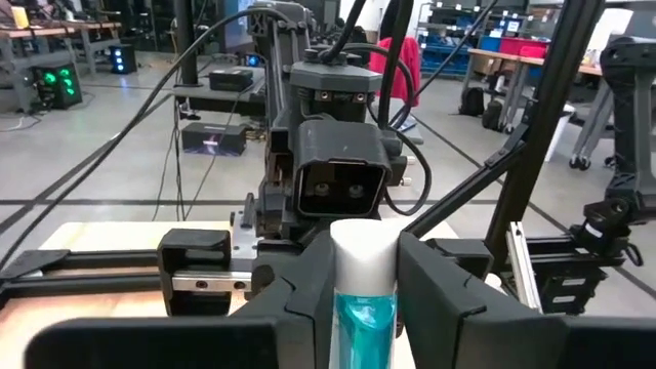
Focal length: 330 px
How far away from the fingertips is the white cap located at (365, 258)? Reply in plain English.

Straight-line range from the fingertips to the white cap located at (365, 258): 1.6 cm.

